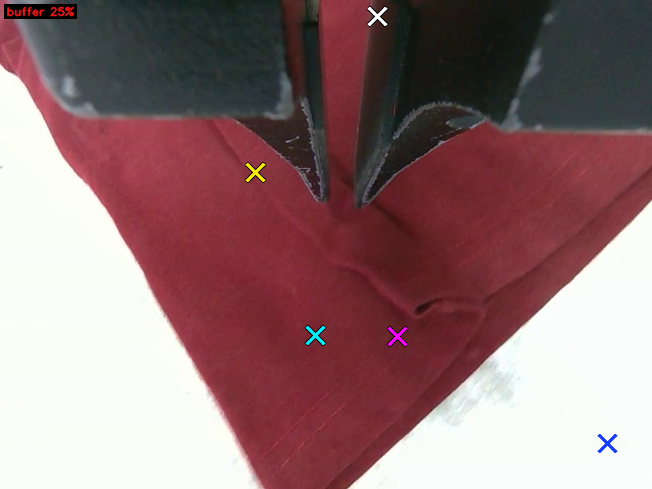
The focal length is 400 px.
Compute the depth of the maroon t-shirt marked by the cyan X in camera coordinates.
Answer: approx. 6.1 inches
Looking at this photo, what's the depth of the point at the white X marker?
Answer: approx. 3.8 inches
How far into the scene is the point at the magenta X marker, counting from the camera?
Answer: approx. 5.7 inches
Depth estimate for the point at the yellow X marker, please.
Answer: approx. 7.6 inches
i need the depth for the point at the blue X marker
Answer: approx. 4.6 inches
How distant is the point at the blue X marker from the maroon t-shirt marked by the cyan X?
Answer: approx. 3.9 inches
